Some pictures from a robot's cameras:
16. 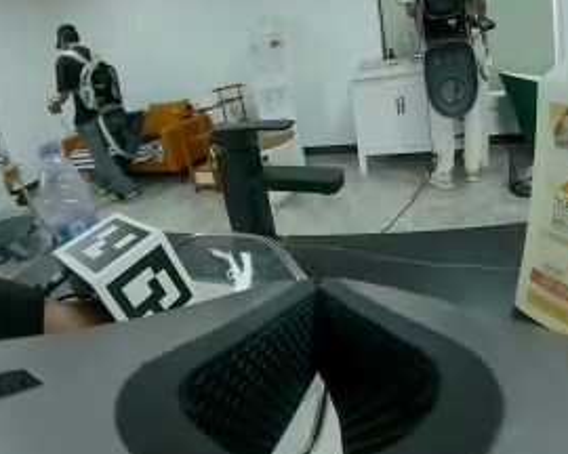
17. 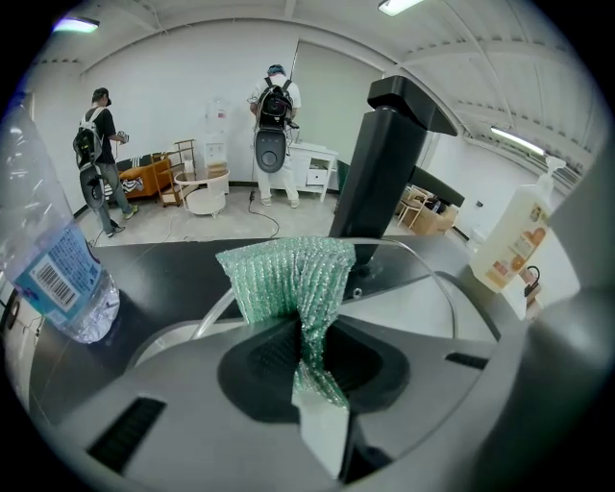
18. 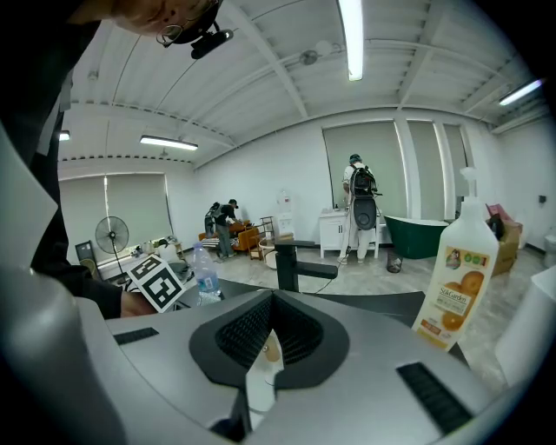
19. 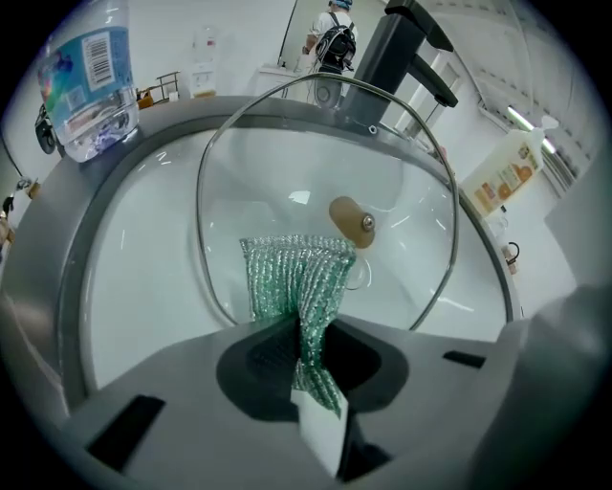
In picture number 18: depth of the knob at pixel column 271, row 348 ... 0.249 metres.
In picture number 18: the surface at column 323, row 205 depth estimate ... 2.477 metres.
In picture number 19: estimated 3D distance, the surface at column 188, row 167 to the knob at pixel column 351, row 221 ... 0.164 metres.
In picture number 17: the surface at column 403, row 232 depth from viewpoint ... 1.989 metres.
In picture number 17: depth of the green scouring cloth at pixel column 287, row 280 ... 0.095 metres.
